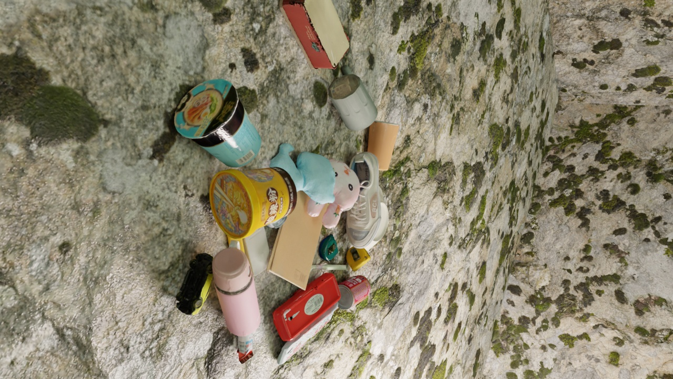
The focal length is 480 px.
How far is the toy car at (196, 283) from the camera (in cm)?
81.6
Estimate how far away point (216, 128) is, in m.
0.730
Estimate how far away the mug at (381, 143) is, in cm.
124.9
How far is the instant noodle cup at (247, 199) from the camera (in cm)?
84.1
